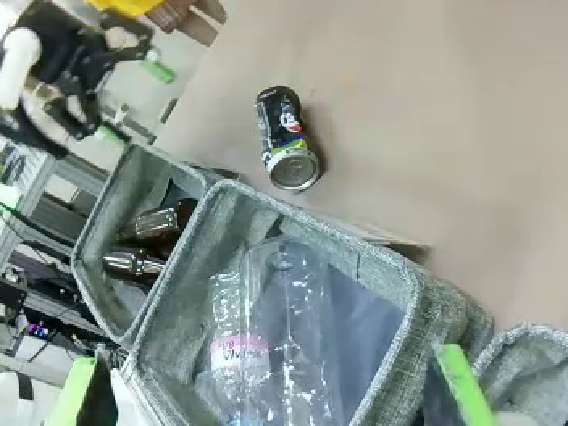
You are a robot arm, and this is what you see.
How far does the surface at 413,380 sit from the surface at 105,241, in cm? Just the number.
61.7
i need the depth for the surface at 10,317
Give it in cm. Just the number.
220.2
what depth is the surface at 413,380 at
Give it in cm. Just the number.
36.8
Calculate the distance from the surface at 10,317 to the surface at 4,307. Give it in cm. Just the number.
6.5
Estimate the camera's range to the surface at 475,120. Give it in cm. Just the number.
51.1
